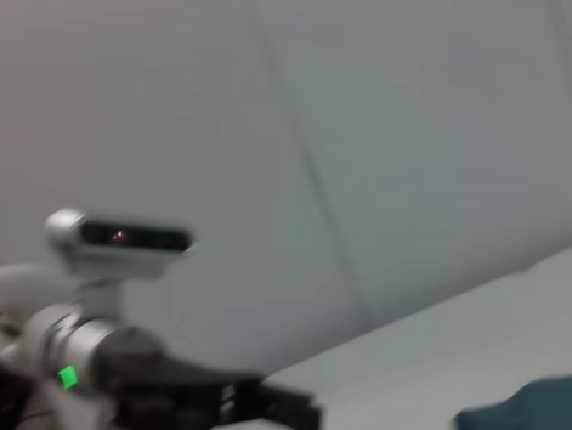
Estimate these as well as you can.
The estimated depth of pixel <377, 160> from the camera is 990mm.
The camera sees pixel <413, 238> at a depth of 1002mm.
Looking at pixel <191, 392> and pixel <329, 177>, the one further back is pixel <329, 177>.
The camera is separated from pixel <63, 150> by 900mm.
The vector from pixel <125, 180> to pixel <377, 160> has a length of 330mm.
